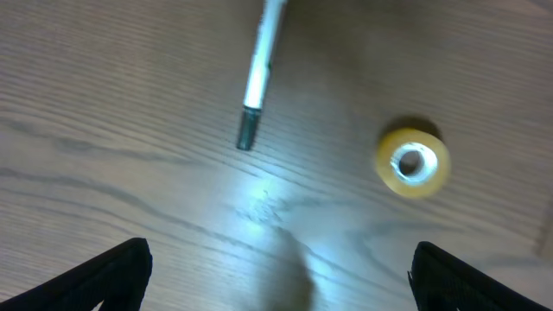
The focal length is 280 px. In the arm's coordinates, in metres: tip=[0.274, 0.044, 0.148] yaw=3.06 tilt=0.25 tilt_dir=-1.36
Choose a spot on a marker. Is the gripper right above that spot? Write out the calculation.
Marker: pixel (270, 24)
Where the gripper would land: (290, 154)
Error right in the image ≈ -0.018 m
Error up in the image ≈ 0.108 m
Image right, in the arm's axes = (cos(yaw), sin(yaw)) = (cos(3.06), sin(3.06)) = (-0.997, 0.082)
Image up, in the arm's axes = (-sin(yaw), cos(yaw)) = (-0.082, -0.997)
Move = error right · image right + error up · image up = -0.018 · (-0.997, 0.082) + 0.108 · (-0.082, -0.997) = (0.009, -0.109) m
Target = tip + move = (0.274, 0.044) + (0.009, -0.109) = (0.283, -0.065) m
Length of the move = √(0.009² + (-0.109)²) = 0.109 m
Lined up (within 0.02 m)? 0.109 ≥ 0.02, so no
